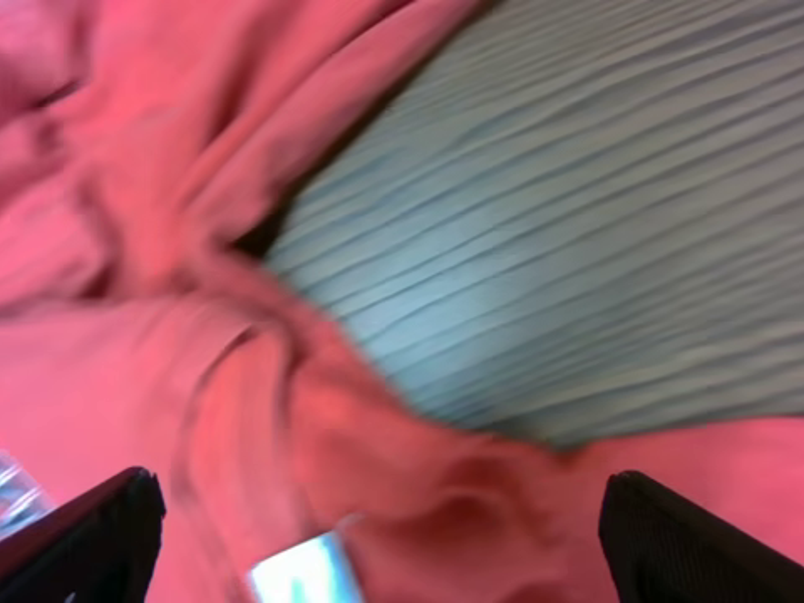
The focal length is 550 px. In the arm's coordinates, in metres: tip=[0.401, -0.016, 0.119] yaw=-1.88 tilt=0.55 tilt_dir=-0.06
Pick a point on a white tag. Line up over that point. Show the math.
White tag: at (305, 577)
Spot straight below the gripper: (429, 419)
Gap right in the image: about -0.045 m
Gap up in the image: about -0.059 m
Image right, in the arm's axes = (cos(yaw), sin(yaw)) = (cos(-1.88), sin(-1.88)) = (-0.304, -0.953)
Image up, in the arm's axes = (-sin(yaw), cos(yaw)) = (0.953, -0.304)
Move = gap right * image right + gap up * image up = -0.045 * (-0.304, -0.953) + (-0.059) * (0.953, -0.304) = (-0.043, 0.061) m
Goal = tip + move = (0.401, -0.016) + (-0.043, 0.061) = (0.358, 0.045) m
Length of the move = sqrt((-0.043)^2 + 0.061^2) = 0.075 m
Lined up before moving (within 0.02 m)? 0.075 >= 0.02, so no
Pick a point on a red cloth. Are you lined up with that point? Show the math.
Red cloth: at (86, 134)
Spot straight below the gripper: (429, 419)
Gap right in the image: about -0.166 m
Gap up in the image: about 0.131 m
Image right, in the arm's axes = (cos(yaw), sin(yaw)) = (cos(-1.88), sin(-1.88)) = (-0.304, -0.953)
Image up, in the arm's axes = (-sin(yaw), cos(yaw)) = (0.953, -0.304)
Move = gap right * image right + gap up * image up = -0.166 * (-0.304, -0.953) + 0.131 * (0.953, -0.304) = (0.175, 0.118) m
Goal = tip + move = (0.401, -0.016) + (0.175, 0.118) = (0.576, 0.102) m
Length of the move = sqrt(0.175^2 + 0.118^2) = 0.211 m
Lined up (within 0.02 m)? 0.211 >= 0.02, so no
